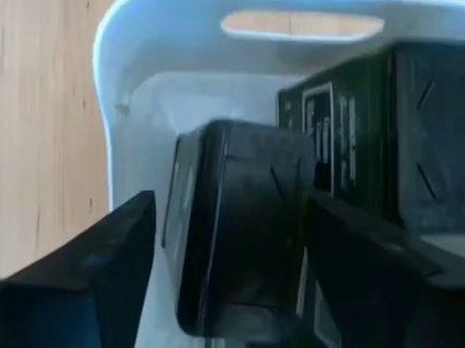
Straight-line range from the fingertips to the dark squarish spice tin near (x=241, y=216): 0.7 in.
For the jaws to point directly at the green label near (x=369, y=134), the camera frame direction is up.
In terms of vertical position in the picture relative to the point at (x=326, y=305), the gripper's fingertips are further up.
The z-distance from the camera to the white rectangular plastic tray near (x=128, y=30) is 4.2 in.
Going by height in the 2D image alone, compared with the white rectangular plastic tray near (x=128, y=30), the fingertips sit lower.
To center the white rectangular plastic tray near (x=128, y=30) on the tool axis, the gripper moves 1.2 in to the left and 2.0 in up.
